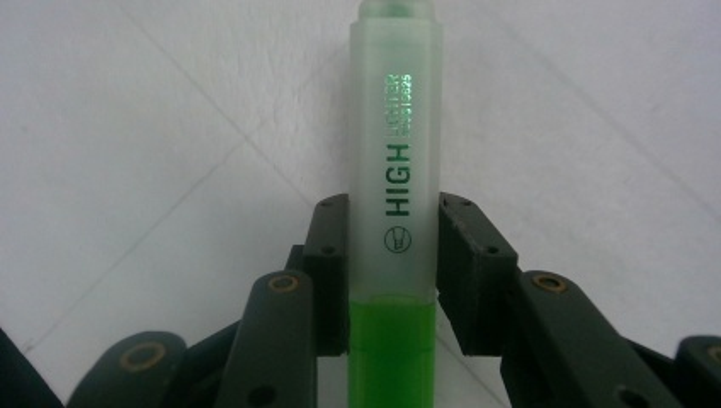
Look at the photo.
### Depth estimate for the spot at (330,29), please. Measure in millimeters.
Roughly 133 mm.

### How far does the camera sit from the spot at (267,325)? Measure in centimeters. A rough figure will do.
About 6 cm from the camera.

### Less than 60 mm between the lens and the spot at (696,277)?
no

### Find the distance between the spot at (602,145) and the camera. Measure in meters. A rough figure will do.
It's about 0.13 m away.

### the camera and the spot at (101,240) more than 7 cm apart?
yes

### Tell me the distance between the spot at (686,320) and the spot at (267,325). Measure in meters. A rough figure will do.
~0.15 m

